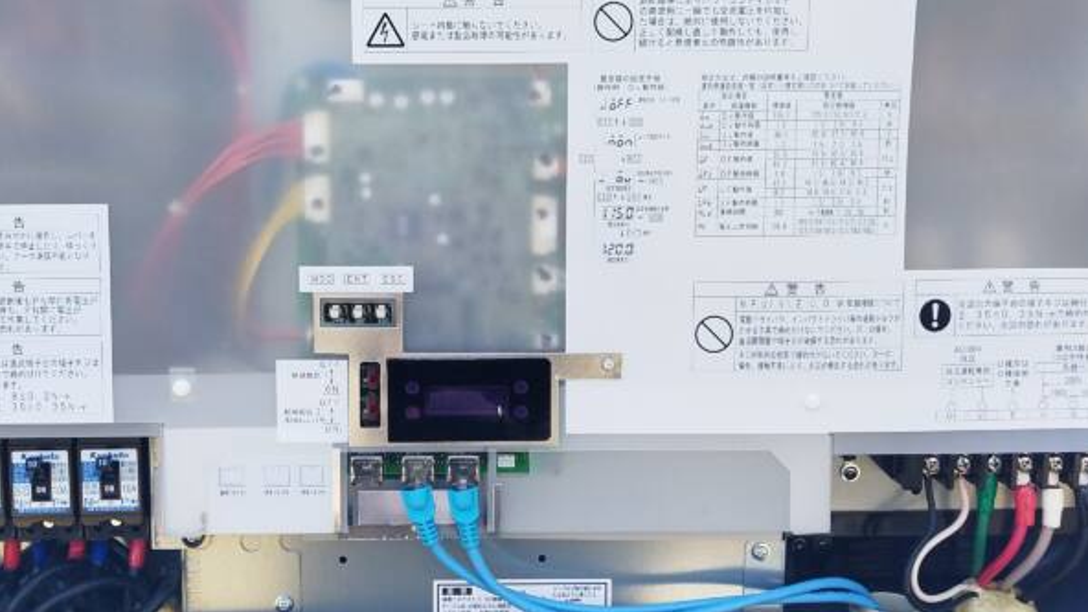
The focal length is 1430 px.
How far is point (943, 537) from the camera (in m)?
0.722
